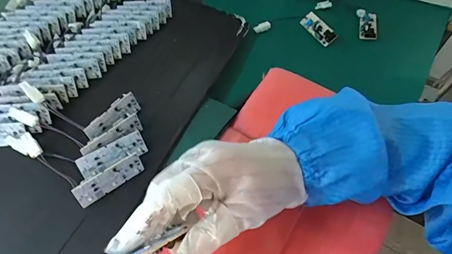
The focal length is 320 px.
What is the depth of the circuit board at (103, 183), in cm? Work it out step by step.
Edge pixels: (76, 199), (140, 158)
Actual span ~ 7.2 cm
Span in pixels = sqrt((140 - 76)**2 + (199 - 158)**2) = 76 px
Distance = focal length * actual span / span in pixels = 320 * 7.2 / 76 = 30.3 cm
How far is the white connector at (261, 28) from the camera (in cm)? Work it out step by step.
Edge pixels: (253, 30), (271, 24)
Actual span ~ 2.9 cm
Span in pixels = sqrt((271 - 253)**2 + (30 - 24)**2) = 19 px
Distance = focal length * actual span / span in pixels = 320 * 2.9 / 19 = 48.8 cm
